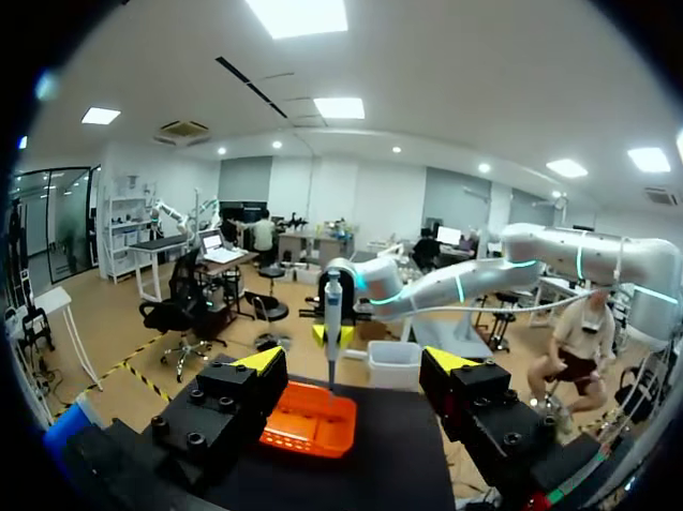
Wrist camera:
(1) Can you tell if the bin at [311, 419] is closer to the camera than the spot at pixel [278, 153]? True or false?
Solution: True
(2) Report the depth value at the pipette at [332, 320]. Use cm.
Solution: 32.9 cm
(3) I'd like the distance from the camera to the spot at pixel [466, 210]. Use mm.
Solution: 4823 mm
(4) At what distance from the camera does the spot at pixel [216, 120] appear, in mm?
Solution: 2712 mm
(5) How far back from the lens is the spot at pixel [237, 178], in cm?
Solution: 541.9 cm
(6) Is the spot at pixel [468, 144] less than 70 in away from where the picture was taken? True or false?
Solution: False
